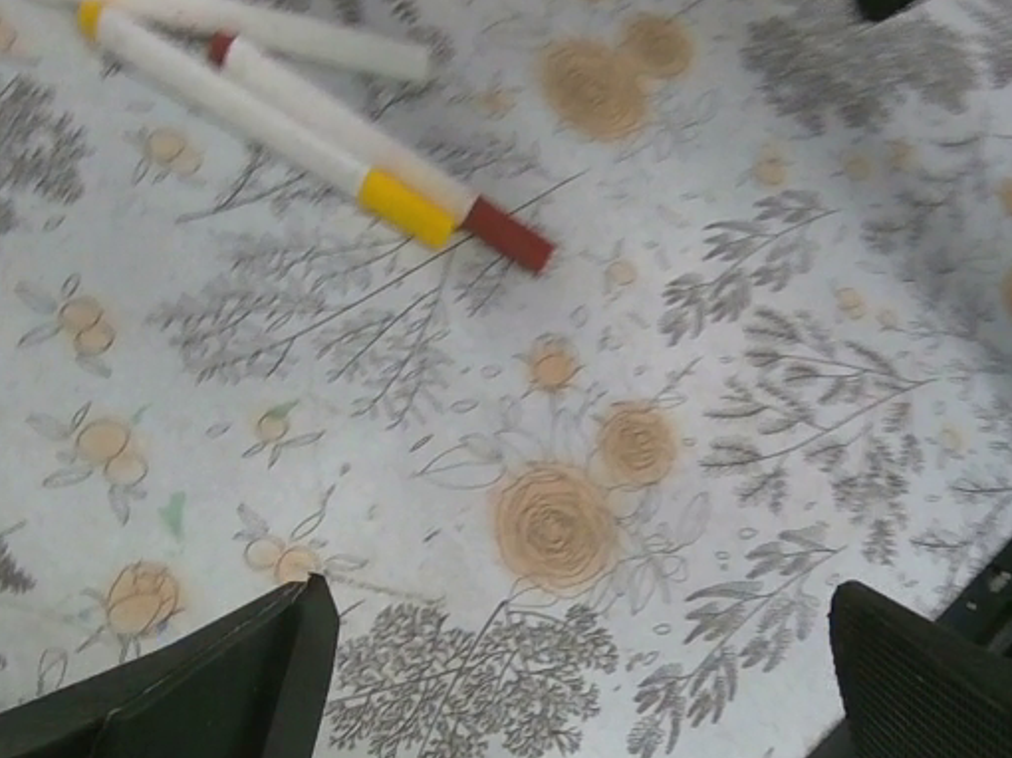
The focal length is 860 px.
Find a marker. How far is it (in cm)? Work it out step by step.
Pixel: (249, 66)
Endpoints: (210, 39), (544, 264)
Size in the image = √((544 - 210)² + (264 - 39)²) = 403 px
True size ≈ 12.7 cm
Distance from the camera = focal length × true size / size in the image = 860 × 12.7 / 403 = 27.1 cm
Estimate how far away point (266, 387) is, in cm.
24.6
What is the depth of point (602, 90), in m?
0.325
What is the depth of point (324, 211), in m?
0.268
